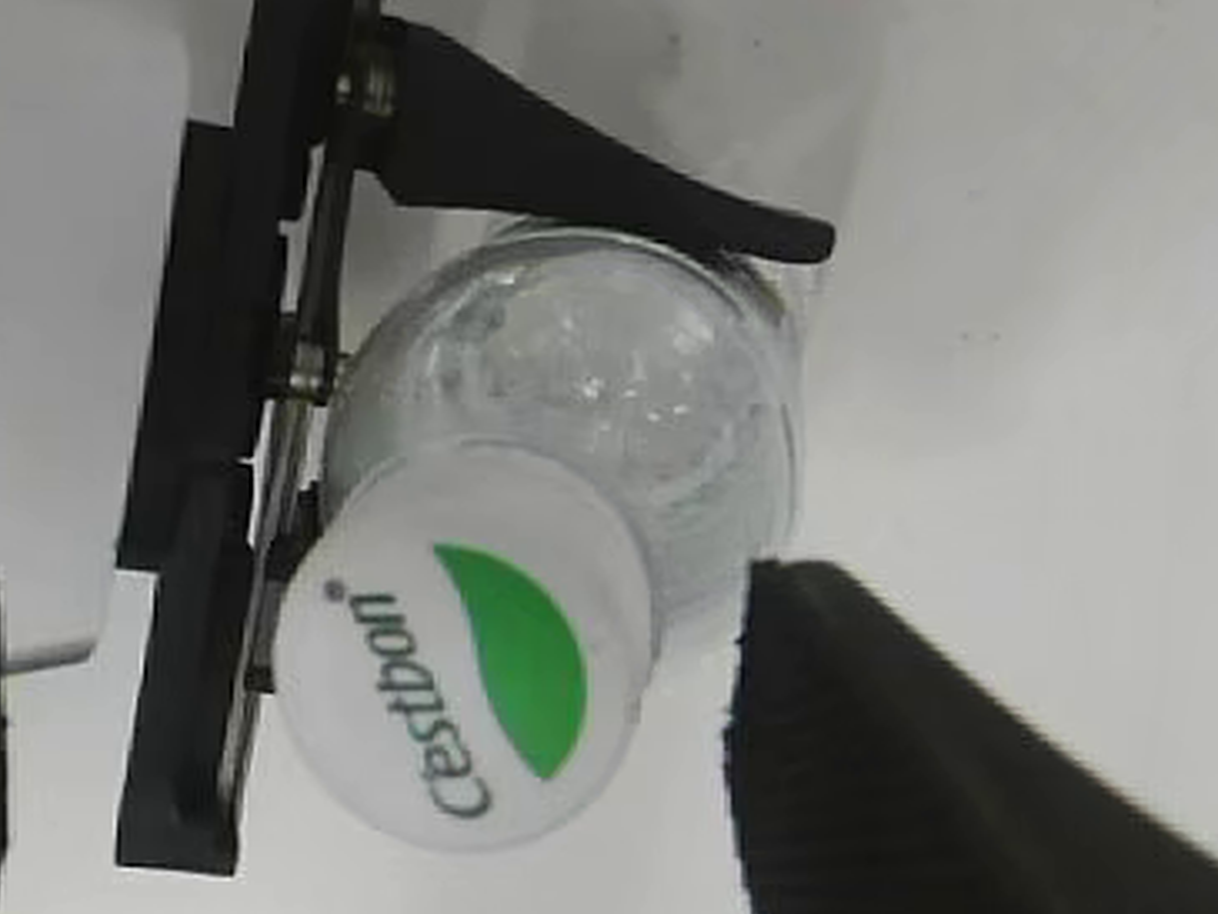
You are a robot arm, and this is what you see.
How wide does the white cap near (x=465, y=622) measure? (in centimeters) About 2.8 cm.
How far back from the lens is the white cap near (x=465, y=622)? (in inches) Approximately 5.0 in.
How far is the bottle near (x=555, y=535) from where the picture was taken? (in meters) Estimated at 0.127 m.
